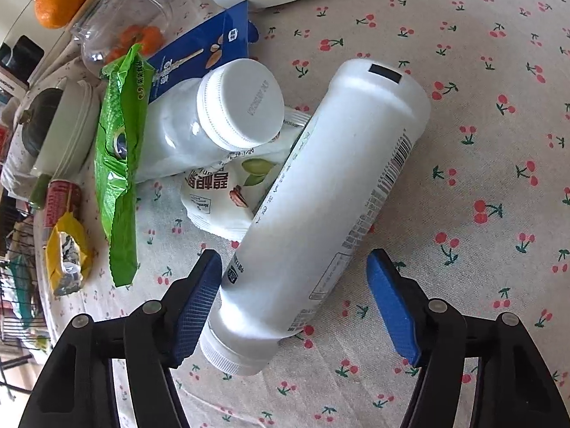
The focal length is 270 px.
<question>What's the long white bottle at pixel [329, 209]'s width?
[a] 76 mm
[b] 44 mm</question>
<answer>[b]</answer>
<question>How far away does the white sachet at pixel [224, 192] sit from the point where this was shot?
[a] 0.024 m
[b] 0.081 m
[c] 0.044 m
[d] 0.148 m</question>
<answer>[d]</answer>
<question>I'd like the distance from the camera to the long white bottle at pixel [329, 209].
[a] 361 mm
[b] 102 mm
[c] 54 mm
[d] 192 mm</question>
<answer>[b]</answer>
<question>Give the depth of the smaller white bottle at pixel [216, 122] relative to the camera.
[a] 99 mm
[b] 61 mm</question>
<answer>[a]</answer>
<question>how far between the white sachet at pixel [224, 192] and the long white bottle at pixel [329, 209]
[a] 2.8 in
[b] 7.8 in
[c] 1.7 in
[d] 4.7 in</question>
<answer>[a]</answer>
